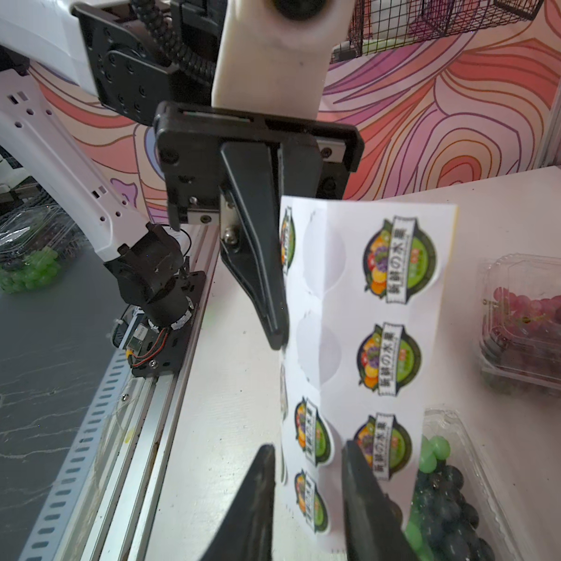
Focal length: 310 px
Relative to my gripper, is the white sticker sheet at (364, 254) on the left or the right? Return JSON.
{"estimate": "right"}
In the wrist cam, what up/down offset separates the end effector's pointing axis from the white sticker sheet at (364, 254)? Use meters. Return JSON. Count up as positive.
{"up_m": 0.06}
